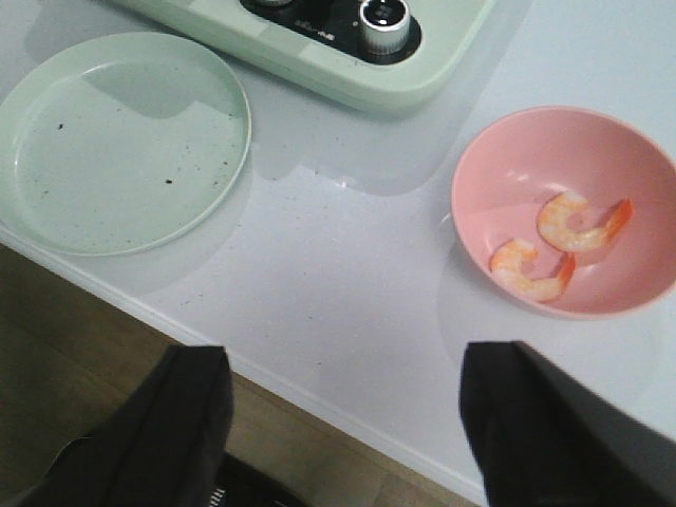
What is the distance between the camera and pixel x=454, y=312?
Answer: 0.332 m
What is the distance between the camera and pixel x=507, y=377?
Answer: 0.097 m
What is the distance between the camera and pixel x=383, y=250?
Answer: 0.350 m
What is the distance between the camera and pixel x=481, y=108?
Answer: 0.393 m
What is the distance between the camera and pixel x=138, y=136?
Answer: 0.385 m
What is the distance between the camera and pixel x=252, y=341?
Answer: 0.327 m
